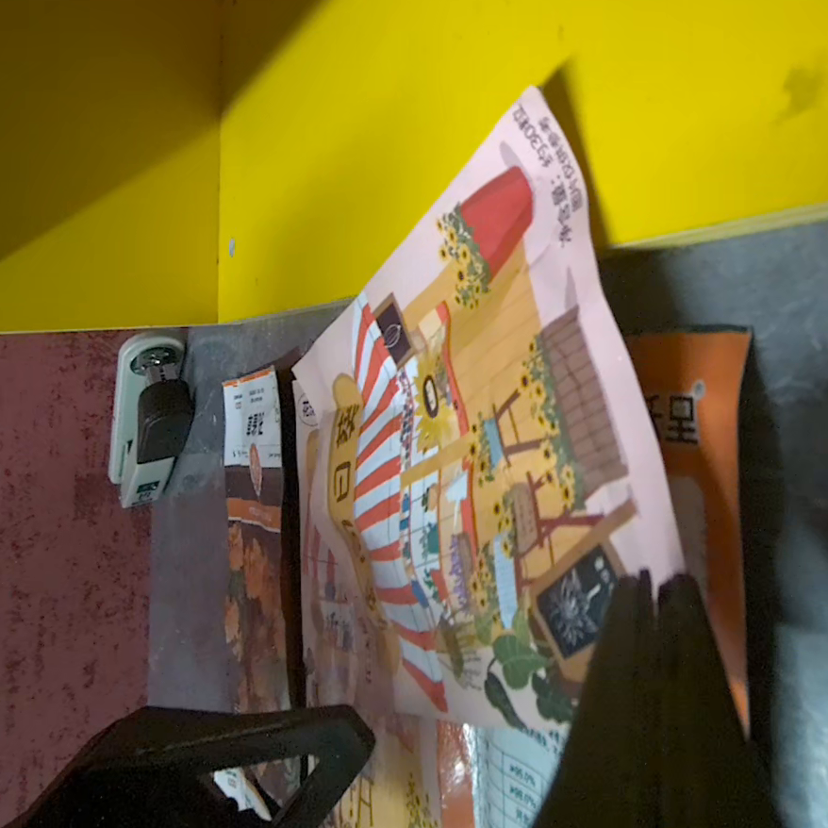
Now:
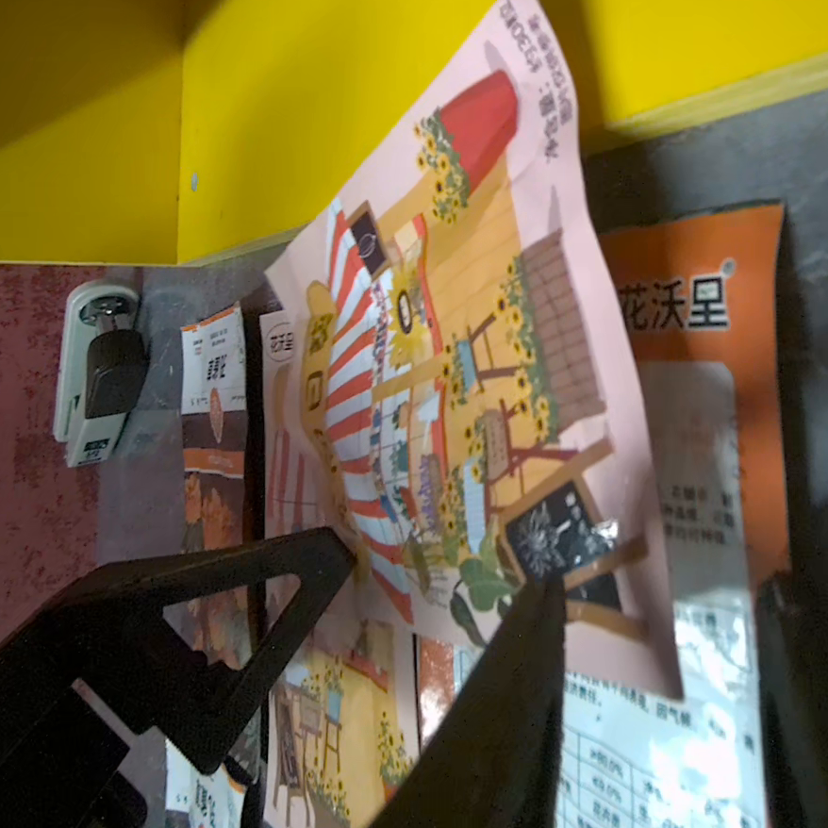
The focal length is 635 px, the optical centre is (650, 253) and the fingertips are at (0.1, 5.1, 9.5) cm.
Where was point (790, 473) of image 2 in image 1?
[752, 590]
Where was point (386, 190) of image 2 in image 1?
[410, 282]
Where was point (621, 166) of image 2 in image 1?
[615, 273]
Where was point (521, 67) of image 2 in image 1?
[533, 163]
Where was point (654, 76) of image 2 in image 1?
[635, 209]
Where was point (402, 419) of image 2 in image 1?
[431, 501]
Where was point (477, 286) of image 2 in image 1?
[501, 365]
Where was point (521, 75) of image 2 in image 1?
[534, 170]
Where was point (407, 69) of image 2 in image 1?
[424, 170]
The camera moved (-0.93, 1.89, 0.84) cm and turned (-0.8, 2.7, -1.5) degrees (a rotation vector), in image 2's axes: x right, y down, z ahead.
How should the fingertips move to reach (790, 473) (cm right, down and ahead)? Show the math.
In image 1: (752, 590)
Lens distortion: small, but non-square pixels can throw off triangulation
Depth by eye ~ 10.0 cm
Right of the camera ~ 2.2 cm
Down from the camera ~ 3.2 cm
From the fingertips = (right, down, depth) - fingertips = (2.2, 3.2, 10.0) - (0.1, 5.1, 9.5) = (2.1, -1.9, 0.5) cm
Between the fingers? maybe
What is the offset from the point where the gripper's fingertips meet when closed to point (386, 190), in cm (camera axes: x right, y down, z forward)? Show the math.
In image 1: (410, 282)
Lens distortion: small, but non-square pixels can throw off triangulation
Depth by eye ~ 16.2 cm
Right of the camera = (x - centre x) * depth / focal length = (386 - 650) * 16.2 / 635 = -6.7 cm
Down from the camera = (y - centre y) * depth / focal length = (190 - 253) * 16.2 / 635 = -1.6 cm
From the fingertips = (right, down, depth) - fingertips = (-6.7, -1.6, 16.2) - (0.1, 5.1, 9.5) = (-6.8, -6.7, 6.7) cm
Between the fingers? no
